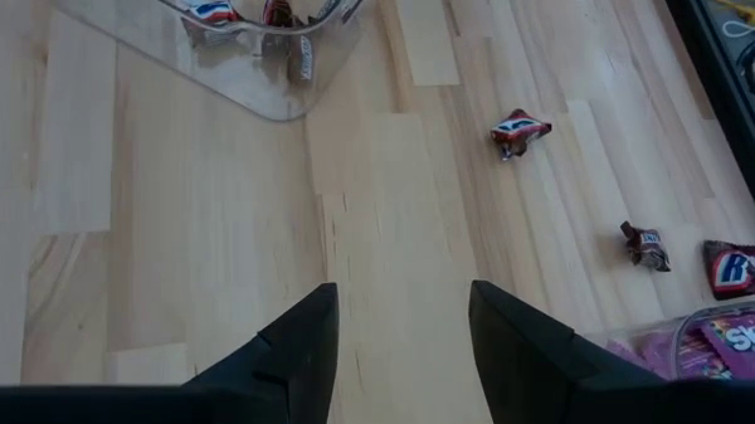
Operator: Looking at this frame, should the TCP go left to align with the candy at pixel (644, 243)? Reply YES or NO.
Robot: NO
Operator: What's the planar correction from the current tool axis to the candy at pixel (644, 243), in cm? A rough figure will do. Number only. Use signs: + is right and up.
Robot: (20, -6)
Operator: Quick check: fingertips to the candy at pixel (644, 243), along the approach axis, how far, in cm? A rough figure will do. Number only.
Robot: 18
